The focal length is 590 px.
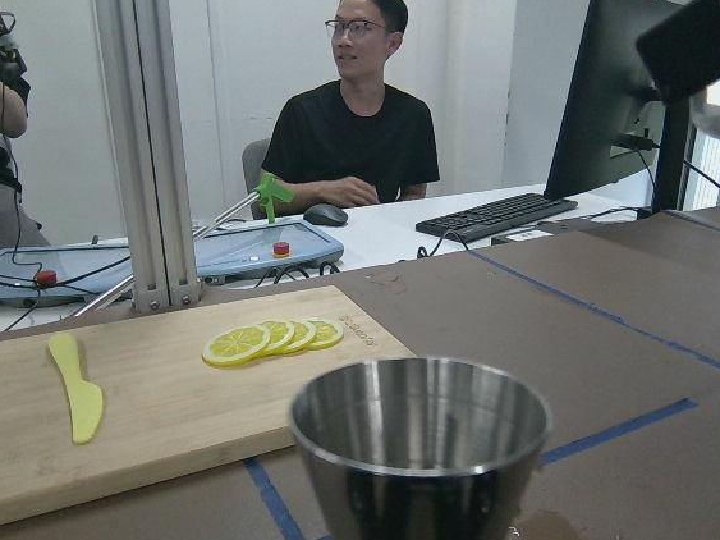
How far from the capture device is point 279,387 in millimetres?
451

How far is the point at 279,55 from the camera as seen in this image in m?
2.531

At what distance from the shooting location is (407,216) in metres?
1.420

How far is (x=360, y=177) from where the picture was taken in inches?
69.11

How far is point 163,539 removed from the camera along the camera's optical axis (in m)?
0.330

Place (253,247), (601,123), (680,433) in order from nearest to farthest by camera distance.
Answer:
(680,433) → (601,123) → (253,247)

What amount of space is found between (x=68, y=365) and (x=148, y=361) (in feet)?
0.200

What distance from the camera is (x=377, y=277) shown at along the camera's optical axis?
732mm

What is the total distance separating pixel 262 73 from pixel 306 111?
915 mm

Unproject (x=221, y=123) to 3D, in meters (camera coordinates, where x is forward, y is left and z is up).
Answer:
(2.507, 0.576, 0.611)

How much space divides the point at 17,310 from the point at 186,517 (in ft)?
2.293

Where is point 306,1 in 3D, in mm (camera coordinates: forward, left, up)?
(2517, 224, 1119)

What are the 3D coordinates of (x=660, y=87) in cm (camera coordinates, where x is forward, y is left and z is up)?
(16.1, -8.1, 4.9)

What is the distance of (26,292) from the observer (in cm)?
89.9

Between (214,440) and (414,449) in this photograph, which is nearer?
(414,449)

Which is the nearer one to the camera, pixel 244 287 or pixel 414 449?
pixel 414 449

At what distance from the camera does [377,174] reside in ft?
5.792

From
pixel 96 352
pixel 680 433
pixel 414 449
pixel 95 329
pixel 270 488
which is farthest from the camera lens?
pixel 95 329

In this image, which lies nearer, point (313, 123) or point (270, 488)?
point (270, 488)

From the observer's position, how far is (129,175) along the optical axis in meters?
0.575

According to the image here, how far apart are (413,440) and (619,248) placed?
748 millimetres

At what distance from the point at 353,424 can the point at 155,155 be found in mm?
486

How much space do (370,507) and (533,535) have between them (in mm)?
249
